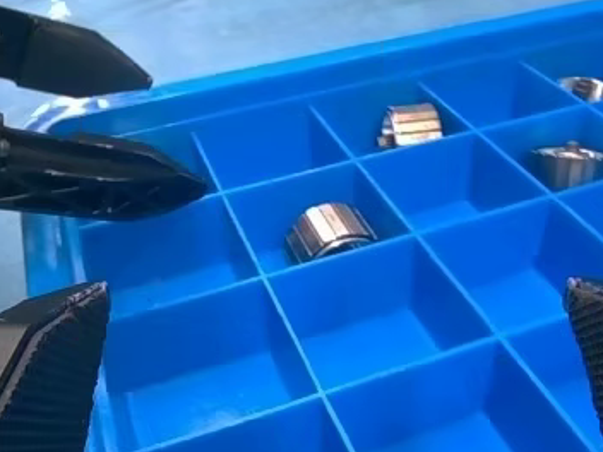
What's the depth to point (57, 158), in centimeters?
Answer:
It's about 20.7 cm away.
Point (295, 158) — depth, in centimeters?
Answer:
Around 31.1 cm.
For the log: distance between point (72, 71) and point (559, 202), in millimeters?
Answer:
roughly 191 mm
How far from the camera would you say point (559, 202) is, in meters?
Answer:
I'd estimate 0.256 m.
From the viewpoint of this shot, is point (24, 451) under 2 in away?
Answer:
no
